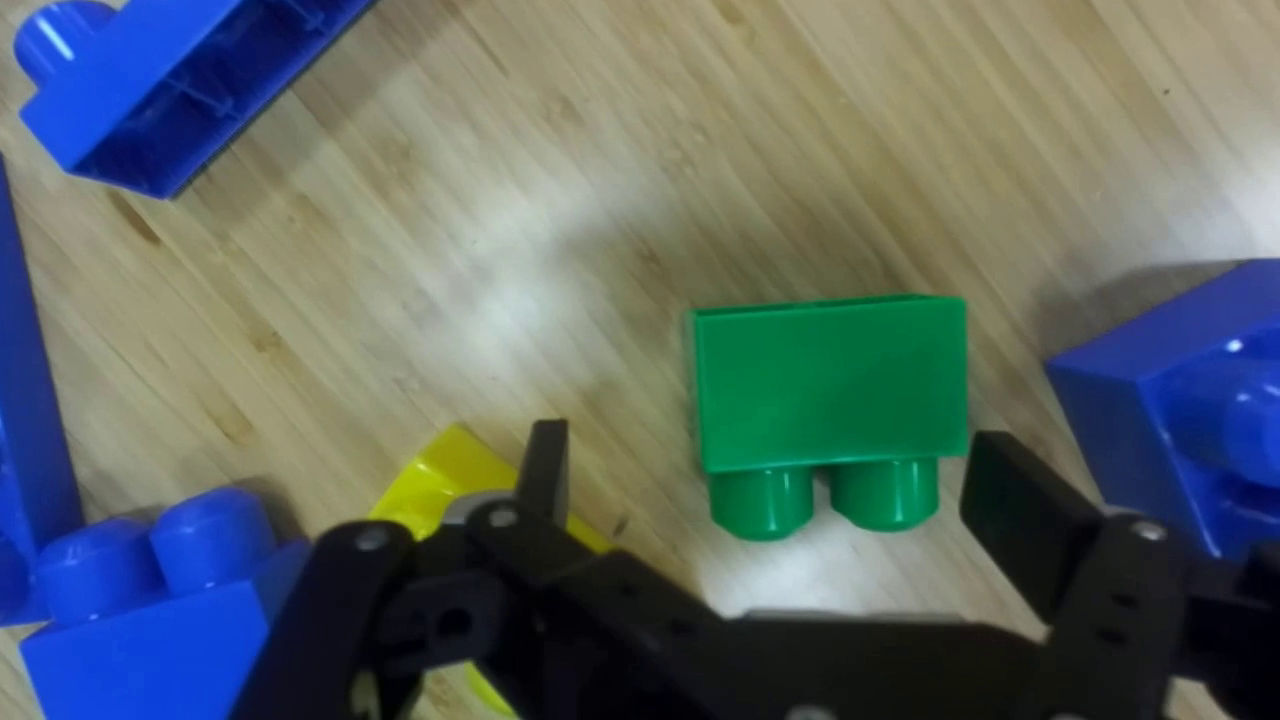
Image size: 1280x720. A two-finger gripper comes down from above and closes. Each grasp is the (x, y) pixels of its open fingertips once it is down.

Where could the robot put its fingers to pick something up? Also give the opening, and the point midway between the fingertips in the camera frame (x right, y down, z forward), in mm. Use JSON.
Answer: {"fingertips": [[761, 554], [877, 243]], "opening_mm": 88, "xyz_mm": [47, 11, 194]}

